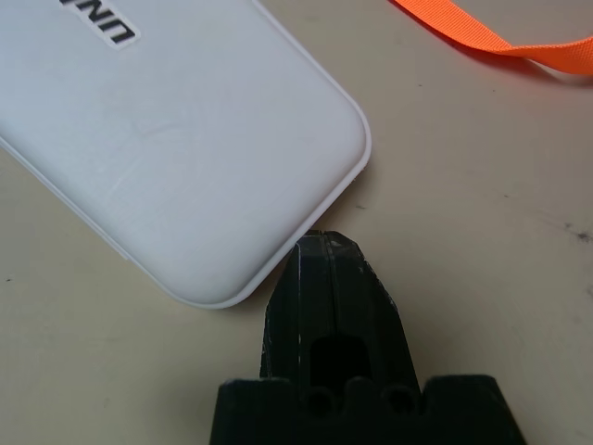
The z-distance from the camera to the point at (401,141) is 15.8cm.
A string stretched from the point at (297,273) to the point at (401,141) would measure 9.4cm.
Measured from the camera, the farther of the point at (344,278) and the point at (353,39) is the point at (353,39).
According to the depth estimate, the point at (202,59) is 12.3cm from the camera.
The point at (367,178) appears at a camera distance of 15.1cm.
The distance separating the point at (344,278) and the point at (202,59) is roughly 8.8cm.
